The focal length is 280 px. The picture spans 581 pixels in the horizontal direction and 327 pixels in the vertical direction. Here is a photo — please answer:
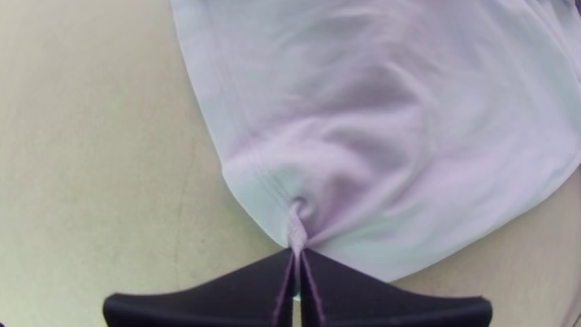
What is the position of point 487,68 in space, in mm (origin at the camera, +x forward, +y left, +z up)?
(155, -139, 70)

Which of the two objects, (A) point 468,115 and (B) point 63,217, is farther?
(A) point 468,115

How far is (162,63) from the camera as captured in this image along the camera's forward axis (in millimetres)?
122

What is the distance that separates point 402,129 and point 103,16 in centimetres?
17.7

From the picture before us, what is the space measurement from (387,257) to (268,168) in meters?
0.075

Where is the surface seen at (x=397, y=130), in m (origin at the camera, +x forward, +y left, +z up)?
(0.134, -0.054, 0.017)

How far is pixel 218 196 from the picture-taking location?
0.405ft

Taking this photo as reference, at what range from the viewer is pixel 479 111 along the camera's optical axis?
0.151 m

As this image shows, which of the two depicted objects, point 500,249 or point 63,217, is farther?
point 500,249

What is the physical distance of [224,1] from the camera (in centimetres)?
12.9

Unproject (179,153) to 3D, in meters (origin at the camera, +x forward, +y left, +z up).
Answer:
(0.121, 0.050, 0.005)

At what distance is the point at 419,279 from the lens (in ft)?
0.457

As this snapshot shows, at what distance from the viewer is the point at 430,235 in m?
0.134

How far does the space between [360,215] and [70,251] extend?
0.149m

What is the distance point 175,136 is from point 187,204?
3.2 cm

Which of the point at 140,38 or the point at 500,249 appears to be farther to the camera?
the point at 500,249

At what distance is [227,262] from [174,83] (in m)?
0.088

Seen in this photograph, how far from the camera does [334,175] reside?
123 mm

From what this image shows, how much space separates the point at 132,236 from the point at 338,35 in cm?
14.2

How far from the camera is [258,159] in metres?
0.123

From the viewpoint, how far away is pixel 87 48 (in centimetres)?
11.5
